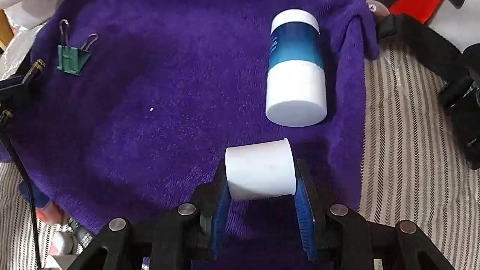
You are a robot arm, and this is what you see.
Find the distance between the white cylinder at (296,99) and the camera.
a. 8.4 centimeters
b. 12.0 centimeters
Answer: b
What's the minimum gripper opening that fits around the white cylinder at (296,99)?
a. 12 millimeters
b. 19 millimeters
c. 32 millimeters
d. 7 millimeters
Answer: c
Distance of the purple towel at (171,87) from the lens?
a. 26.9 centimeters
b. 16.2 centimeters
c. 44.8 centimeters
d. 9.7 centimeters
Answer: b
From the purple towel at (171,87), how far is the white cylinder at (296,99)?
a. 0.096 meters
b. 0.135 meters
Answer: a
